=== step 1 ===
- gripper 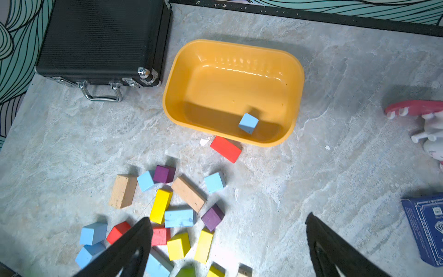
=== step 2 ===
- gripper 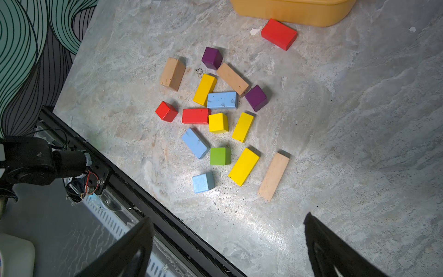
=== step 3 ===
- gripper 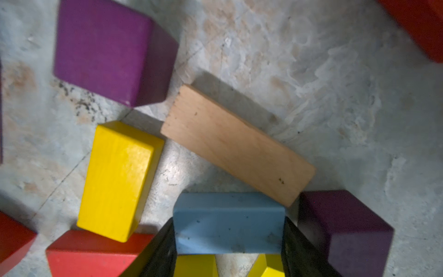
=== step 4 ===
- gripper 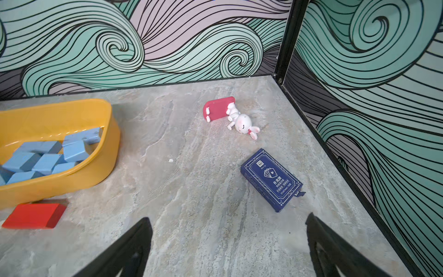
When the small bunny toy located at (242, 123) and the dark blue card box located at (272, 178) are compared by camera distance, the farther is the small bunny toy.
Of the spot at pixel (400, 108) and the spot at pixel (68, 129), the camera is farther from the spot at pixel (68, 129).
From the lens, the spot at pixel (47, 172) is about 25 centimetres away.
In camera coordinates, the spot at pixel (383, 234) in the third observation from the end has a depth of 22 centimetres.
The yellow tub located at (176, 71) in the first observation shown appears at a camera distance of 33 centimetres.
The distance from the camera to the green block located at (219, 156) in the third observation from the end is 29 centimetres.
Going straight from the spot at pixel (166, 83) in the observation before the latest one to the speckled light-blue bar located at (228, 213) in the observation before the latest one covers 7 centimetres.
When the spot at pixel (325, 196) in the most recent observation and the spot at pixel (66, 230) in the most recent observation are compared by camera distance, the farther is the spot at pixel (325, 196) in the most recent observation.
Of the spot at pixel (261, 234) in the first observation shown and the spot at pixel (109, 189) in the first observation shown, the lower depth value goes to the spot at pixel (261, 234) in the first observation shown.
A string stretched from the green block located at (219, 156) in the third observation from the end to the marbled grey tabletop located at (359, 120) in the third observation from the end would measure 24 centimetres.
